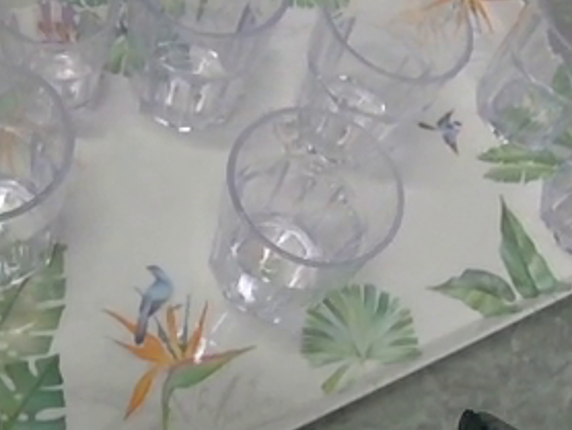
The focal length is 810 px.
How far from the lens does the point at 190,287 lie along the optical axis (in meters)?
0.429

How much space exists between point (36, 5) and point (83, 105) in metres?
0.075

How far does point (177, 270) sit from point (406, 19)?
25.6 centimetres

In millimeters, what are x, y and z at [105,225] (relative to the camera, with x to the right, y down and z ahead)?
(-97, 6, 434)

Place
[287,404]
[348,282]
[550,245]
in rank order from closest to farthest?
[287,404]
[348,282]
[550,245]

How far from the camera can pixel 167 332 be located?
0.413 m

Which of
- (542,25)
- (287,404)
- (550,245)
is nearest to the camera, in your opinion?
(287,404)

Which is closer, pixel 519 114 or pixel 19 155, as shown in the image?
pixel 19 155

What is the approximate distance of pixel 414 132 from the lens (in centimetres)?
52.5

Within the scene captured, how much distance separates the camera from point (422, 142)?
1.714 feet

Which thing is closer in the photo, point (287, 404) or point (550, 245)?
point (287, 404)

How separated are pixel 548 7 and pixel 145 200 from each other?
0.360 metres

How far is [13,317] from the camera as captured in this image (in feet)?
1.300

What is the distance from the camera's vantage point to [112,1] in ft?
1.635

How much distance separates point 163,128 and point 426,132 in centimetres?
16.9

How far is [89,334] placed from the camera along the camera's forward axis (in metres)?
0.402

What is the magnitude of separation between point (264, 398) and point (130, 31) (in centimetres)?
22.0

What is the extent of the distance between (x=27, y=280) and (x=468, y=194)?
0.271 meters

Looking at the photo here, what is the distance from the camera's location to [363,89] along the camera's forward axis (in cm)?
48.4

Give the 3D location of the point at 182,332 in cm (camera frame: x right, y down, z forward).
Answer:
(-5.4, 6.1, 41.5)

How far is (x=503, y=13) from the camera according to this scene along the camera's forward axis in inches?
23.78

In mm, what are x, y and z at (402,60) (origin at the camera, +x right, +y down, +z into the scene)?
(76, -100, 552)

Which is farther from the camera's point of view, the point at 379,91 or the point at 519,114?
the point at 519,114
